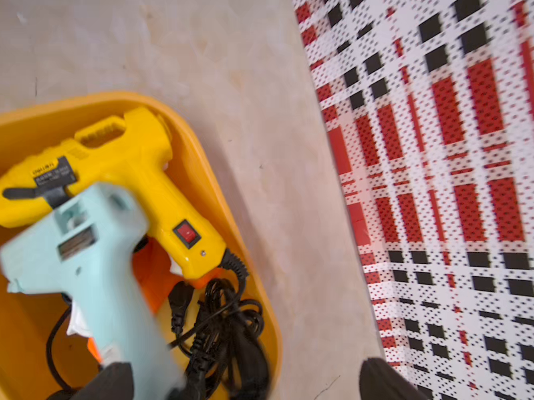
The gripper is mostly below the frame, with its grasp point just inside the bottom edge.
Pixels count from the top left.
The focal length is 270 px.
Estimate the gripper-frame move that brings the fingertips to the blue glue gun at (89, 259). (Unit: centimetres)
8.2 cm to the left; 1.1 cm up; 5.7 cm forward
